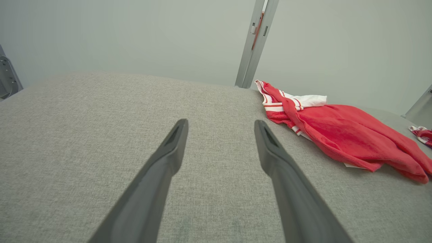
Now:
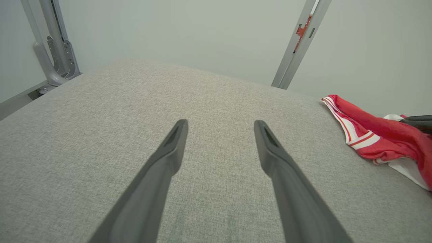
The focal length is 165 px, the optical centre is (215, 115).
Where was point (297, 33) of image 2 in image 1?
[252, 32]
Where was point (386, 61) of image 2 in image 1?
[335, 52]
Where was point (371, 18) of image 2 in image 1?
[316, 13]
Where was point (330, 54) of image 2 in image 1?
[285, 50]
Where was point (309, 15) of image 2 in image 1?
[261, 13]
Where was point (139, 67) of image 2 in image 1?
[81, 79]
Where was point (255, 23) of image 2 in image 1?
[210, 24]
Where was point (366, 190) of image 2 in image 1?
[319, 181]
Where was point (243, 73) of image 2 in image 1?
[206, 75]
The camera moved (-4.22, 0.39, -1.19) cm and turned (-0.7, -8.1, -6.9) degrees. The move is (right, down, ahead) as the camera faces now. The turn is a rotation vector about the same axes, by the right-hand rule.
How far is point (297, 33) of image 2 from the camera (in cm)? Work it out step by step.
In image 1: (252, 32)
Lens distortion: small
With the camera's turn undone = (252, 32) rotated by (0.7, 8.1, 6.9) degrees = (288, 32)
Shift in x = 288 - 297 = -9 px, too small to triangulate
Depth by eye: about 60.9 cm
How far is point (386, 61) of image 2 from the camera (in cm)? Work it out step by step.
In image 1: (335, 52)
Lens distortion: too large to triangulate
Depth by eye: about 60.7 cm
